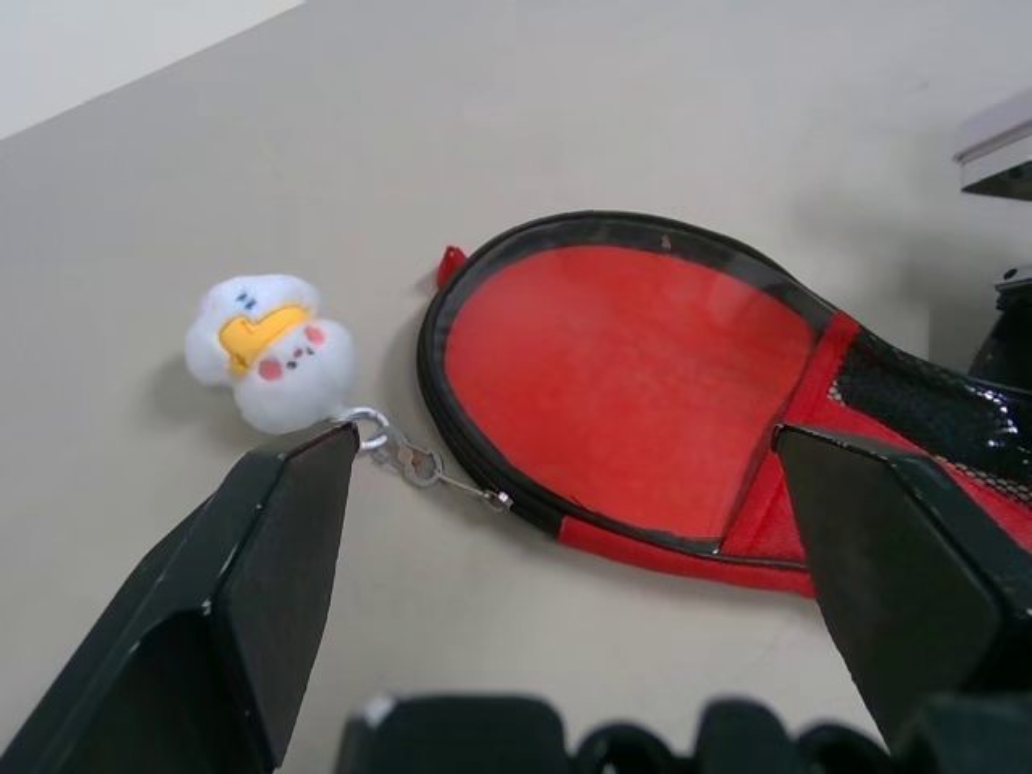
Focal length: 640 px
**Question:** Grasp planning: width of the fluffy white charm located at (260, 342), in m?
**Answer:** 0.059 m

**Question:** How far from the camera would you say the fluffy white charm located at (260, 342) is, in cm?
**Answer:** 20.0 cm

